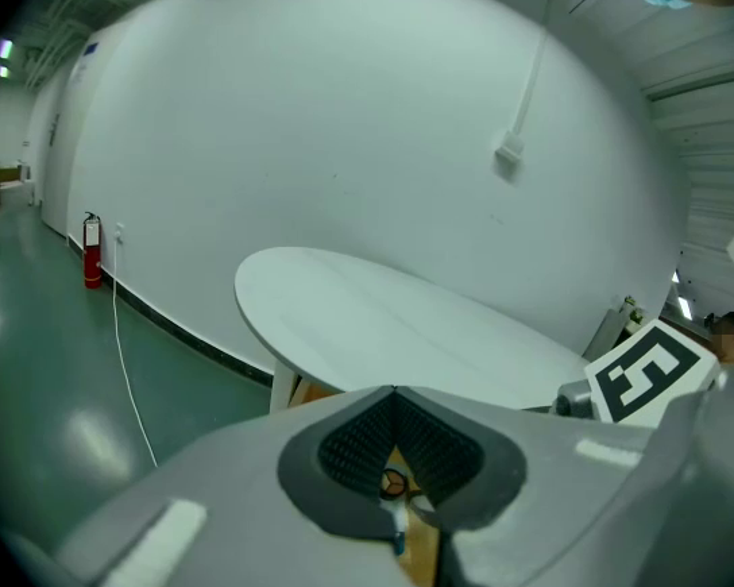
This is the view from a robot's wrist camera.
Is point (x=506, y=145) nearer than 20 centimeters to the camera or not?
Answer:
No.
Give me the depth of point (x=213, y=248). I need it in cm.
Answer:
About 71.0 centimeters.
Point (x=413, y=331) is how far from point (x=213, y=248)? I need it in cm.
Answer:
About 83.2 centimeters.
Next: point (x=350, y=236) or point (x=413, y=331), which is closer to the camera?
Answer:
Point (x=413, y=331).
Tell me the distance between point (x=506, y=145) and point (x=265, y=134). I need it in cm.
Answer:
About 82.8 centimeters.
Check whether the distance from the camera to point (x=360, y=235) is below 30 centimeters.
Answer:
No.
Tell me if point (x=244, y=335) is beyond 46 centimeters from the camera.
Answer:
Yes.
